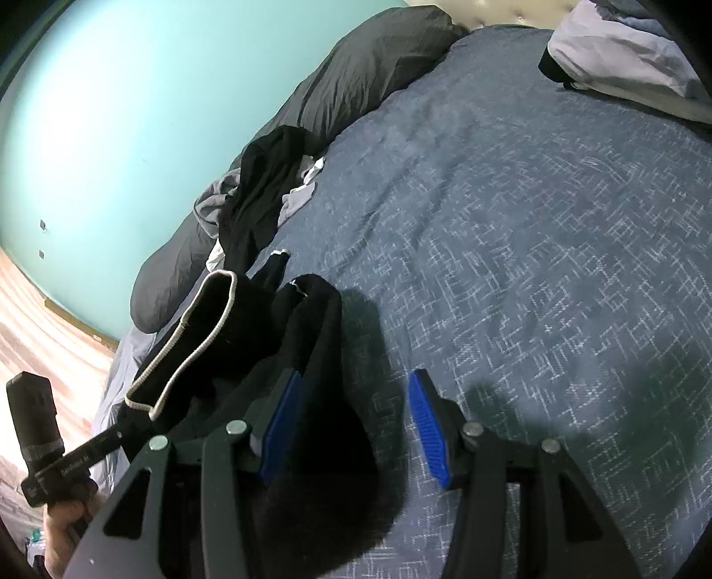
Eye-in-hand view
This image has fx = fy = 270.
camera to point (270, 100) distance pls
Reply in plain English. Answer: Along the camera's viewing axis, point (270, 100) is 81.8 centimetres out.
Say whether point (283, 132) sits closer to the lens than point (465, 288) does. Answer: No
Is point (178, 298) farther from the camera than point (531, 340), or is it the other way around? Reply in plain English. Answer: Of the two, point (178, 298) and point (531, 340), the farther is point (178, 298).
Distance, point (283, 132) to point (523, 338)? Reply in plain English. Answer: The straight-line distance between point (283, 132) and point (523, 338) is 76.6 centimetres.
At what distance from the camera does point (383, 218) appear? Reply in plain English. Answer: From where the picture was taken, point (383, 218) is about 30.5 centimetres away.
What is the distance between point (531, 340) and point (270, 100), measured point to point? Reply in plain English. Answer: distance from point (531, 340) to point (270, 100) is roughly 116.0 centimetres
